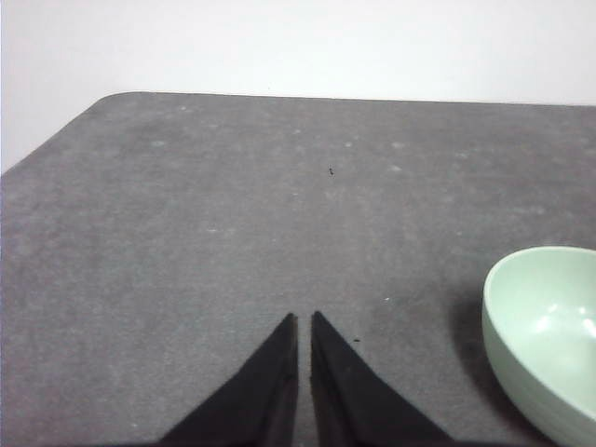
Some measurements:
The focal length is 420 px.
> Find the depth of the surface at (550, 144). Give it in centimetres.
Roughly 57.4 cm from the viewpoint.
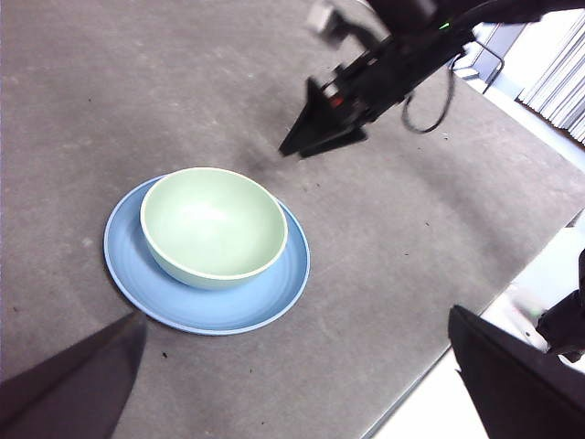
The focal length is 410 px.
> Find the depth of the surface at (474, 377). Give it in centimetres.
Roughly 10.6 cm from the viewpoint.
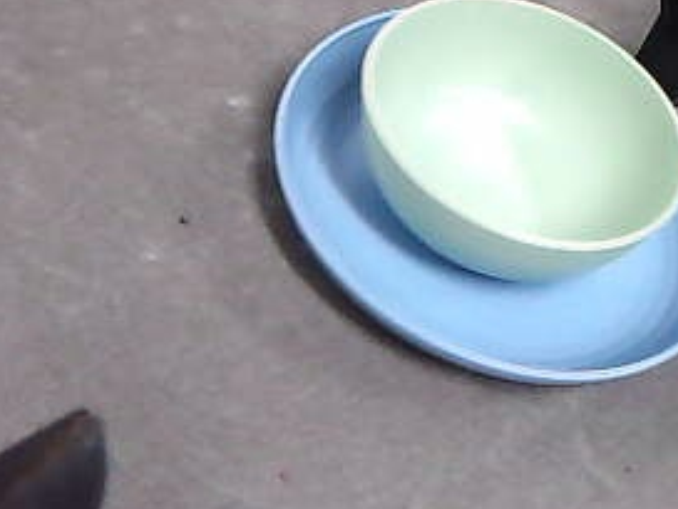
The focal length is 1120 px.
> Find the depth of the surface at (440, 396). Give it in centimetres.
Roughly 42.2 cm from the viewpoint.
